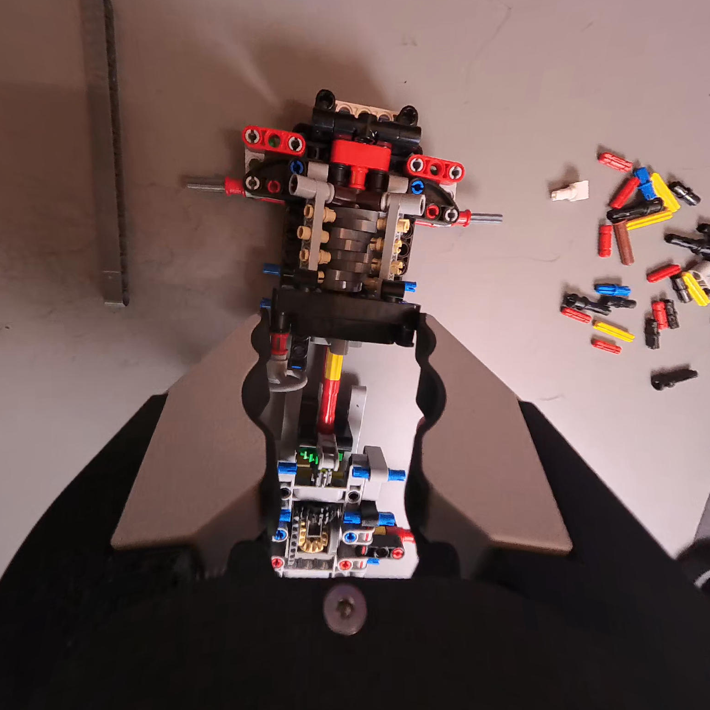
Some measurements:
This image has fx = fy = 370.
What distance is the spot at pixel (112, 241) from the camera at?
The camera is 160 millimetres from the spot at pixel (112, 241).
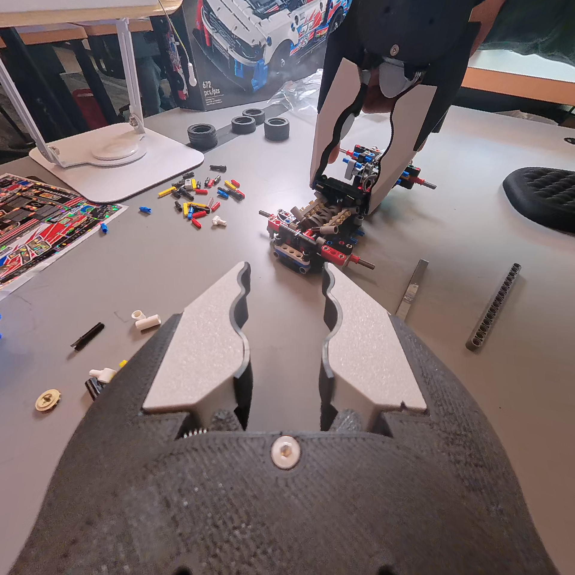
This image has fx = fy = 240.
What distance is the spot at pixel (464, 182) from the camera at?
The camera is 345 millimetres from the spot at pixel (464, 182).
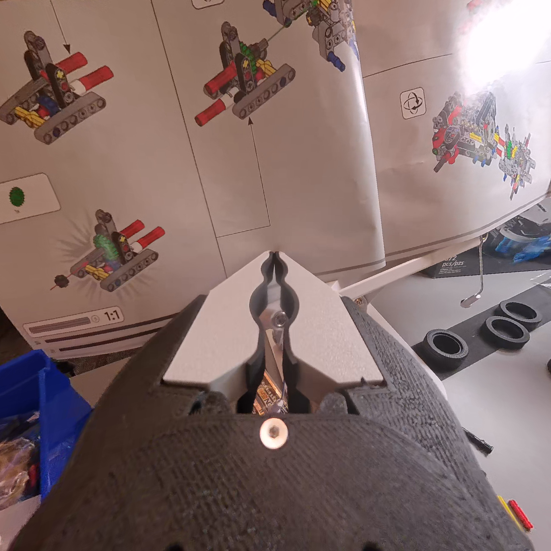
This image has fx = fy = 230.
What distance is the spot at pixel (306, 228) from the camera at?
The camera is 141 millimetres from the spot at pixel (306, 228).
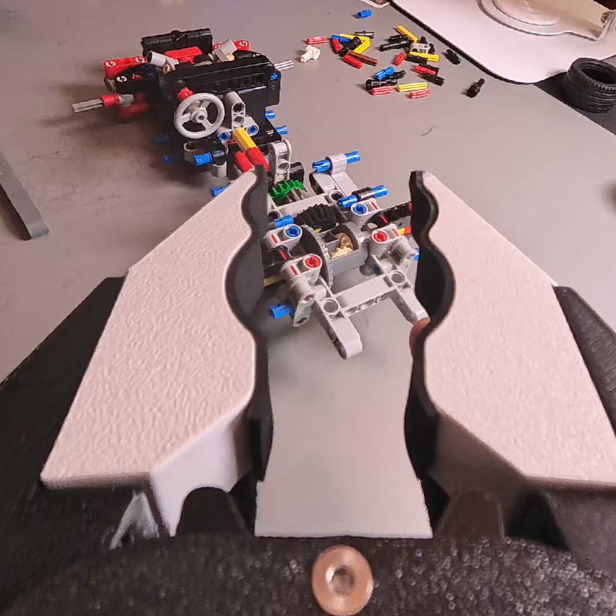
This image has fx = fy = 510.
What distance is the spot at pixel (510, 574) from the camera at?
The camera is 54 millimetres from the spot at pixel (510, 574).
